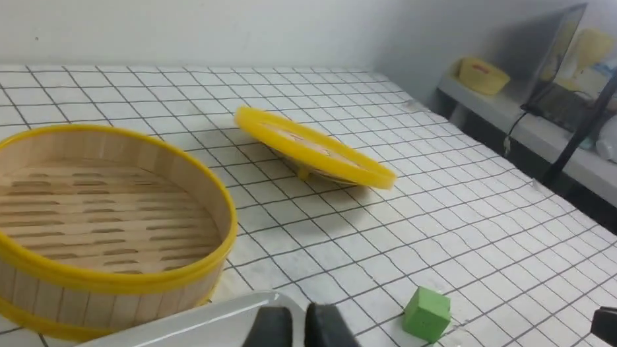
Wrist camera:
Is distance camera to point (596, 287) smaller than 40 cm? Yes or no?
no
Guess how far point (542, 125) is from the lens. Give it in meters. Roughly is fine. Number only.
1.31
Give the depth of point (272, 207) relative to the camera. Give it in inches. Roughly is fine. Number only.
27
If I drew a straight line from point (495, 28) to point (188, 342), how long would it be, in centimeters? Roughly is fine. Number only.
116
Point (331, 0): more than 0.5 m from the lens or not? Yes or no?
yes
